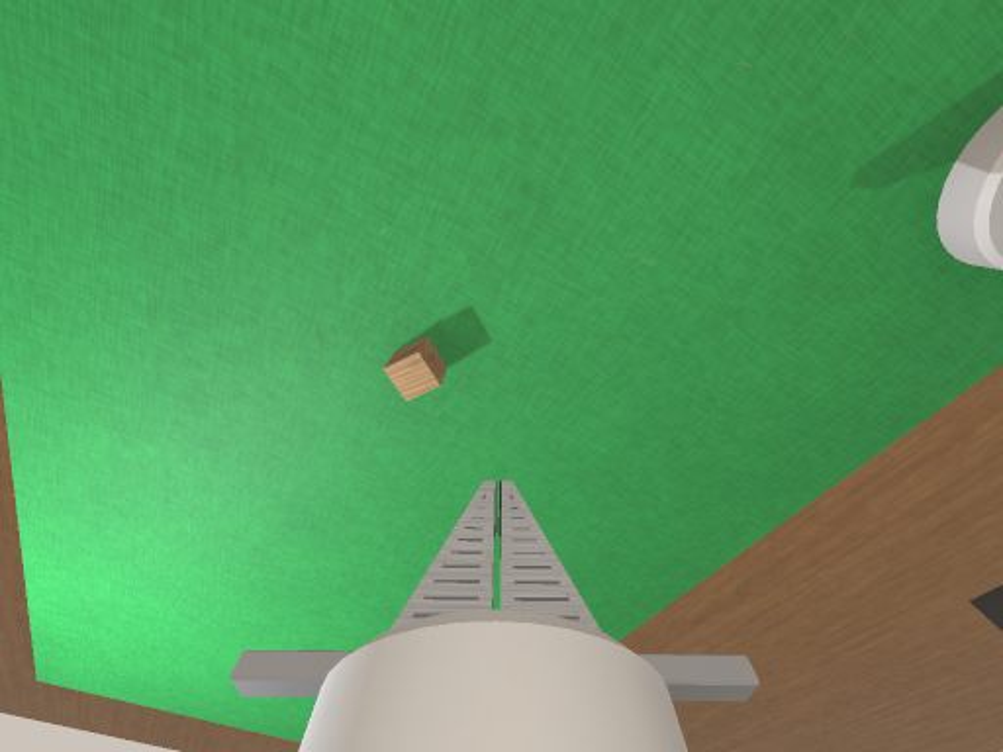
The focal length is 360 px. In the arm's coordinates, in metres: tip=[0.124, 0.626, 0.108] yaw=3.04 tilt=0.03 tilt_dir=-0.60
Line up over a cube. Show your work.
Cube: pixel (416, 369)
Going straight down, the gripper lands at: (504, 364)
Offset right in the image ≈ -0.050 m
Offset up in the image ≈ 0.008 m
Image right, in the arm's axes = (cos(yaw), sin(yaw)) = (cos(3.04), sin(3.04)) = (-0.995, 0.101)
Image up, in the arm's axes = (-sin(yaw), cos(yaw)) = (-0.101, -0.995)
Move = offset right × image right + offset up × image up = -0.050 × (-0.995, 0.101) + 0.008 × (-0.101, -0.995) = (0.049, -0.013) m
Goal = tip + move = (0.124, 0.626) + (0.049, -0.013) = (0.173, 0.613) m
Distance to move = √(0.049² + (-0.013)²) = 0.051 m
Lined up before moving (within 0.02 m)? 0.051 ≥ 0.02, so no
